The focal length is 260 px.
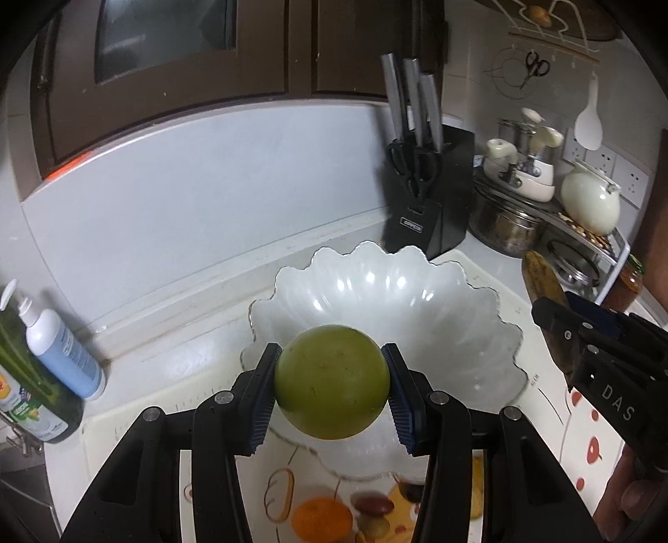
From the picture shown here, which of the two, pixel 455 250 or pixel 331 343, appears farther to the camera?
pixel 455 250

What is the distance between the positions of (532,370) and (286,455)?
32.3 centimetres

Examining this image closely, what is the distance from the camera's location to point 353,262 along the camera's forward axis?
331mm

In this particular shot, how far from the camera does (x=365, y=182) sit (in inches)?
15.54

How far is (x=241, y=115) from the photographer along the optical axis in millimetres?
228

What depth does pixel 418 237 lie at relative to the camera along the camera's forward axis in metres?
0.386

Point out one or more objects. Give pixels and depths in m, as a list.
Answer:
- countertop [175, 346]: 0.287 m
- scalloped white bowl [480, 317]: 0.272 m

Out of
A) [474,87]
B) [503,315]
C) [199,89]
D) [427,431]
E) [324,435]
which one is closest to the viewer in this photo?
[427,431]

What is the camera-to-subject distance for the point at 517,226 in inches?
16.10

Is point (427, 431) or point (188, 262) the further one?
point (188, 262)

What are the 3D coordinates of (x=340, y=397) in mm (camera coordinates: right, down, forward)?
(3, 39, 83)

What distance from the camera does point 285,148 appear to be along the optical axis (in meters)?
0.285

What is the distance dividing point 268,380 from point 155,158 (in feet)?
0.836

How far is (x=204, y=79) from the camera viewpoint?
0.218m

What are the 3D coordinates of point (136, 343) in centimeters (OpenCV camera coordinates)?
(-26.9, 8.2, 27.4)

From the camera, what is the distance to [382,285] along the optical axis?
0.332 meters

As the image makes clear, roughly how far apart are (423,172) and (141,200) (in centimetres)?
35.2

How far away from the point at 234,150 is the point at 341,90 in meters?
0.222
